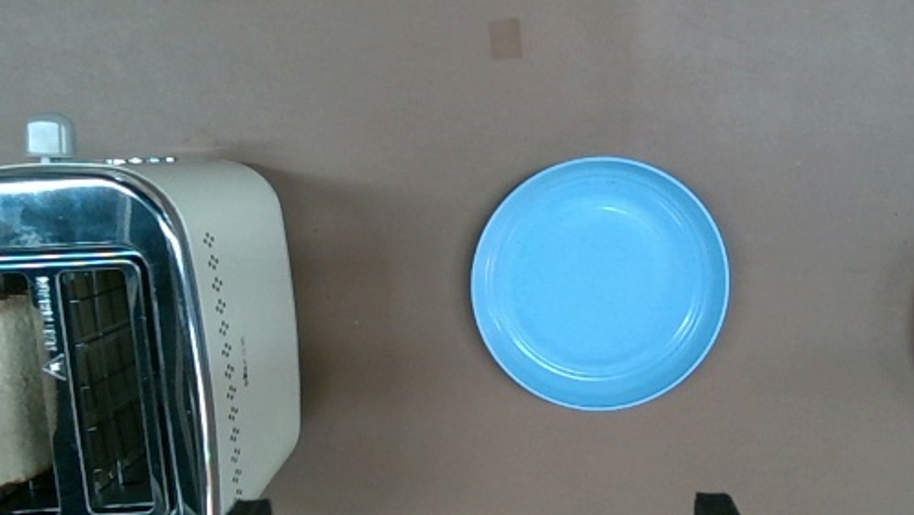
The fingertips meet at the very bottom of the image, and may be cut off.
how far till the fingertips are even with the toaster located at x=218, y=330
Tell me briefly.
Answer: Estimated 23.9 centimeters.
how much do we shift the wrist sideways to center the fingers on the toaster located at x=218, y=330
Answer in a sentence.
Answer: It's 17.0 centimeters left.
